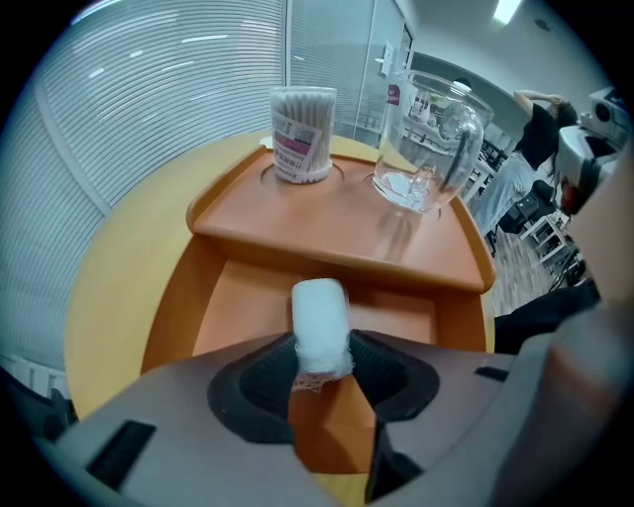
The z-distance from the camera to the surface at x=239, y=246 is 10.6 centimetres.
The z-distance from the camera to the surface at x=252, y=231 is 9.6 centimetres.
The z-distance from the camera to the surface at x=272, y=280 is 14.2 centimetres.
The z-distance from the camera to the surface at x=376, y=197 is 12.2 centimetres.
